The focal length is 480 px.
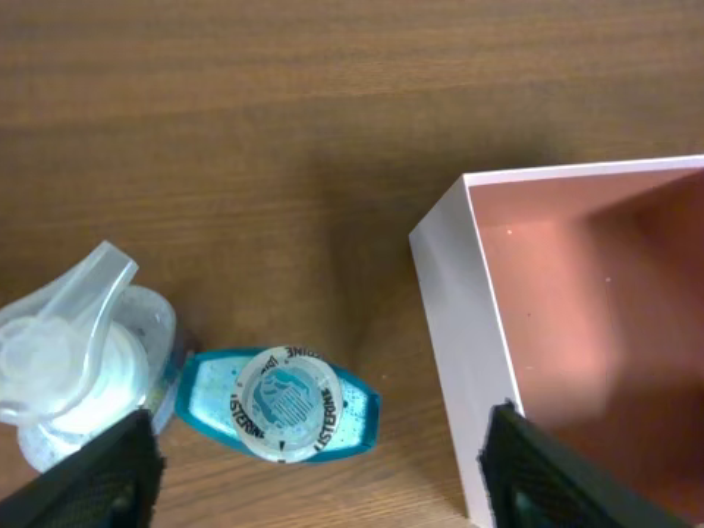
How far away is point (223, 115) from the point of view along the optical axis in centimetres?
35.0

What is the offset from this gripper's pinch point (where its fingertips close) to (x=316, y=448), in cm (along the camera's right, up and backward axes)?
(-0.4, -1.6, -3.4)

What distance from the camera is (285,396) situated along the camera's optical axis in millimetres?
130

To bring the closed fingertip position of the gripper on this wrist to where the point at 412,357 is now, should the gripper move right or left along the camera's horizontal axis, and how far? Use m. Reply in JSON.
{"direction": "right", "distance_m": 0.046}

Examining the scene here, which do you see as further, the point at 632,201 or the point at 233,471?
the point at 632,201

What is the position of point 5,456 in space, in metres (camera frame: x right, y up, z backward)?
(-0.197, -0.110, -0.257)

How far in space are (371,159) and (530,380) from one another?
0.635 feet

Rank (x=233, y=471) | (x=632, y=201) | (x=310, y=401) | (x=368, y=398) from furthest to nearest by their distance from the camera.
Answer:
1. (x=632, y=201)
2. (x=233, y=471)
3. (x=368, y=398)
4. (x=310, y=401)

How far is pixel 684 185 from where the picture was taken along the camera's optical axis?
33.2 cm

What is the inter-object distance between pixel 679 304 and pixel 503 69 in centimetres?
23.1

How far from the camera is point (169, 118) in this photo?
34.1 centimetres

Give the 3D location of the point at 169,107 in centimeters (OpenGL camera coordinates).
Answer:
(-13.5, 11.5, -34.3)

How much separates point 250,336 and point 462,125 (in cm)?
23.6

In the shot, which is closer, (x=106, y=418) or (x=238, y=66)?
(x=106, y=418)

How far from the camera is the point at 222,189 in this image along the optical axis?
331mm

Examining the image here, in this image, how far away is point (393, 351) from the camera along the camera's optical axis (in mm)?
319

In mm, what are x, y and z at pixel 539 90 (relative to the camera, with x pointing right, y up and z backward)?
(159, 148, -414)

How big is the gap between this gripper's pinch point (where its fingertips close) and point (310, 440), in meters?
0.037

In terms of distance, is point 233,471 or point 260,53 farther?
point 260,53

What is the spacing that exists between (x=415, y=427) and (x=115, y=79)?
0.326 m

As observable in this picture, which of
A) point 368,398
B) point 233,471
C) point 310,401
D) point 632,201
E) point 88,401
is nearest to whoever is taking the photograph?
point 310,401

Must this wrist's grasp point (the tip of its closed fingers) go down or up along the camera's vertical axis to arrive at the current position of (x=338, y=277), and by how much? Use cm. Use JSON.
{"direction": "up", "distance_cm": 2.4}

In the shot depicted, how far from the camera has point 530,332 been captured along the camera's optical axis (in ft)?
1.122

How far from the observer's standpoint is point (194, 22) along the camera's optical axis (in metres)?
0.371

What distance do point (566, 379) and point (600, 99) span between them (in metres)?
0.250

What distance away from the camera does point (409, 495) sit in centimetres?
29.3
